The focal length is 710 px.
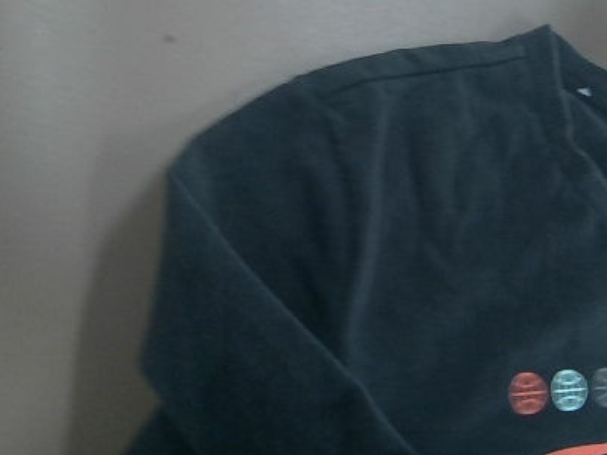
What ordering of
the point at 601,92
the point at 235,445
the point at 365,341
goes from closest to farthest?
the point at 235,445 < the point at 365,341 < the point at 601,92

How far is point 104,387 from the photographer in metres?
0.246

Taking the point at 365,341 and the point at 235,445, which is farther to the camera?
the point at 365,341

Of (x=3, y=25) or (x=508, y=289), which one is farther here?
(x=508, y=289)

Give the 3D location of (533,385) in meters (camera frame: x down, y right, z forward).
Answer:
(0.069, 0.100, 0.305)

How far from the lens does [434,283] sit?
0.299 m

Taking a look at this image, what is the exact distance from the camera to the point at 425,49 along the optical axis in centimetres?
32.8

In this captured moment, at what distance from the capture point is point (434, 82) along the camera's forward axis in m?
0.325

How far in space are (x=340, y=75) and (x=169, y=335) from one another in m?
0.132

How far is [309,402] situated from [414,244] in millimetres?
106

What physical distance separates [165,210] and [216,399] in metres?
0.073

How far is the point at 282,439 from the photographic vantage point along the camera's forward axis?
0.717 ft

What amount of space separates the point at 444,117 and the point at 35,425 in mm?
207

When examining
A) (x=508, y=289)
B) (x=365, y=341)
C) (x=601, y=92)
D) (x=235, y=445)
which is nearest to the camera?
(x=235, y=445)

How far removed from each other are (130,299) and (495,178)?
171 mm

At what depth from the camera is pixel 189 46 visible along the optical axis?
28.7 centimetres

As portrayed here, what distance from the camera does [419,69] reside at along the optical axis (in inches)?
12.74

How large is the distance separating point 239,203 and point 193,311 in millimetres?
48

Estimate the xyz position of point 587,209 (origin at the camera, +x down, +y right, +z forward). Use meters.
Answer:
(-0.009, 0.140, 0.337)

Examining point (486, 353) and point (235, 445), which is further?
point (486, 353)

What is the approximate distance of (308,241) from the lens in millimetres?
277

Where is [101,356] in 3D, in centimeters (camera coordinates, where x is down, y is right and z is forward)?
(4.4, -6.8, 24.8)

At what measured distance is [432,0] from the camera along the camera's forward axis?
338mm
